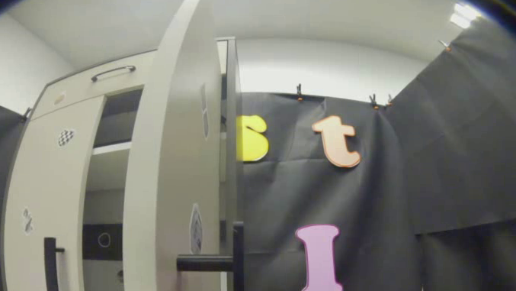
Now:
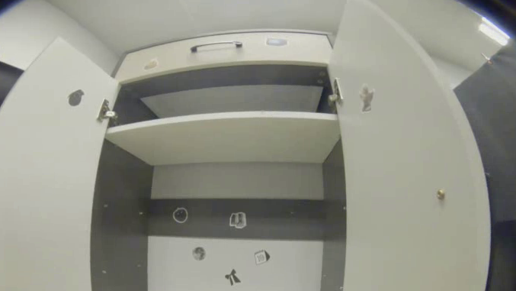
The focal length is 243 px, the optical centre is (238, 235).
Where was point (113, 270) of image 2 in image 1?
out of view
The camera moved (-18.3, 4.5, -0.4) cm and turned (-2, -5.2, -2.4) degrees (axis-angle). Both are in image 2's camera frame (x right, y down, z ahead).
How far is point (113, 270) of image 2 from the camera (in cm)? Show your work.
In image 1: out of view, so can't triangulate
Depth by eye ≈ 53.9 cm
